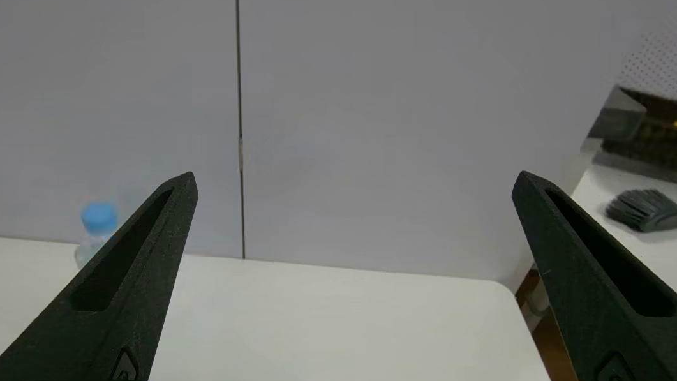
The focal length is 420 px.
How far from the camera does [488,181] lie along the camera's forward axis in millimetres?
539

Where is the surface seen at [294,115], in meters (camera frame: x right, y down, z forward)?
(-0.051, -0.086, 0.480)

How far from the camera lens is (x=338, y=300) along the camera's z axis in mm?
582

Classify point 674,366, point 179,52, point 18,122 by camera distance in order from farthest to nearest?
point 18,122, point 179,52, point 674,366

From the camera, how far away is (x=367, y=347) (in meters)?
0.53

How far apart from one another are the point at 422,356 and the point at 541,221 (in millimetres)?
471

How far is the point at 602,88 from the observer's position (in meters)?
0.47

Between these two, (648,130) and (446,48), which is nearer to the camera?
(446,48)

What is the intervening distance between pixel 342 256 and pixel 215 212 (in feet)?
0.64

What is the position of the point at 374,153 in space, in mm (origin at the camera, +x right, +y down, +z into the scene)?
(43, -45, 511)

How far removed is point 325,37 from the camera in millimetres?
428

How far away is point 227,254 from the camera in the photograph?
2.002ft

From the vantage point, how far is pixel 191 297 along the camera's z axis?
21.73 inches

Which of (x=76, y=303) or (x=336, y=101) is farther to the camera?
(x=336, y=101)

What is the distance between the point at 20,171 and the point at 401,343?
0.55 m

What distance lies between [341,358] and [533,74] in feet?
1.29

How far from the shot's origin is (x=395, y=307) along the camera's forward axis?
58.6cm

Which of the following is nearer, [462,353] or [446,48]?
[446,48]

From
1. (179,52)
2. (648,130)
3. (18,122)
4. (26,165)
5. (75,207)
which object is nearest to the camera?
(179,52)

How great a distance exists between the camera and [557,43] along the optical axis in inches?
17.19

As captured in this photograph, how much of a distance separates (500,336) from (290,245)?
31.6cm

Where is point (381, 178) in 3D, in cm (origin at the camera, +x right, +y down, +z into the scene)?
(5.4, -1.5, 53.3)

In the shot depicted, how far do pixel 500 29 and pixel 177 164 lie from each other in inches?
15.69
